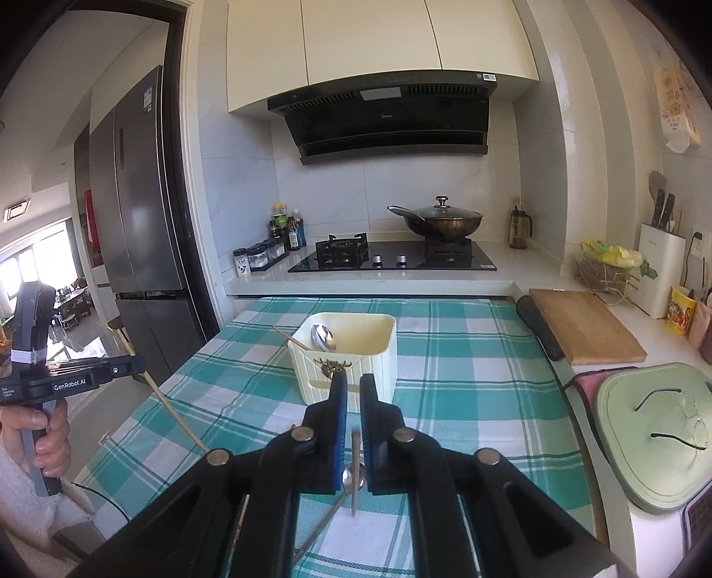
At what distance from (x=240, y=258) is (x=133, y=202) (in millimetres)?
636

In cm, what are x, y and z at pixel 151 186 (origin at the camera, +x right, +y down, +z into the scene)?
(-81.6, -49.8, 81.5)

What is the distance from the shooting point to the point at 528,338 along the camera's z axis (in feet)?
1.808

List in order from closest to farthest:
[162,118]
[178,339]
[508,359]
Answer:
[508,359] → [162,118] → [178,339]

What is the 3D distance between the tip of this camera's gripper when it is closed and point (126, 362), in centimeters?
23.1

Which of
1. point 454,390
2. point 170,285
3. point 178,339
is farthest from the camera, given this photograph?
point 178,339

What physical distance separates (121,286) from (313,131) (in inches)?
52.90

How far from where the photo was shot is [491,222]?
117.3 centimetres

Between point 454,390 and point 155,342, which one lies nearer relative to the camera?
point 454,390

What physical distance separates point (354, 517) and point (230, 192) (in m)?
1.146

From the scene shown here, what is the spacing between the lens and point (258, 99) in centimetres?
82.0

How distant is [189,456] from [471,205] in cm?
139.6

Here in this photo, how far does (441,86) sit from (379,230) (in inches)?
30.43

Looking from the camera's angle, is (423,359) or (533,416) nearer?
(533,416)

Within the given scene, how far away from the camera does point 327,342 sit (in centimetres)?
50.5

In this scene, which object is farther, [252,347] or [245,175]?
[245,175]

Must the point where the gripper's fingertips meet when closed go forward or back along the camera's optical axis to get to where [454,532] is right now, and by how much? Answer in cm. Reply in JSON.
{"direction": "back", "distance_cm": 8.8}

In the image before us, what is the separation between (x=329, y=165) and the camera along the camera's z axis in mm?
1244

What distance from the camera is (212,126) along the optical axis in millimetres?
798

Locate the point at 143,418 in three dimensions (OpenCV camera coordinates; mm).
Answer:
(-441, 235, 418)

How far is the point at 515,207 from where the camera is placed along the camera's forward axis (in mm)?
1005

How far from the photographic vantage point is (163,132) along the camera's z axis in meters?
0.685

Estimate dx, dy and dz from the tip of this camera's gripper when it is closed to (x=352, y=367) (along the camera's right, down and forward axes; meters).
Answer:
(0.001, 0.049, 0.261)

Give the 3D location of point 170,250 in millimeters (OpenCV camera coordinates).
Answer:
(-740, -234, 923)

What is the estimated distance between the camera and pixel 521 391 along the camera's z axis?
1.354 ft

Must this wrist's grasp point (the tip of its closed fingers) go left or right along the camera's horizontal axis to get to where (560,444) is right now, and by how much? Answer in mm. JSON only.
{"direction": "right", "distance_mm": 320}

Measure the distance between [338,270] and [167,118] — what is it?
91.6cm
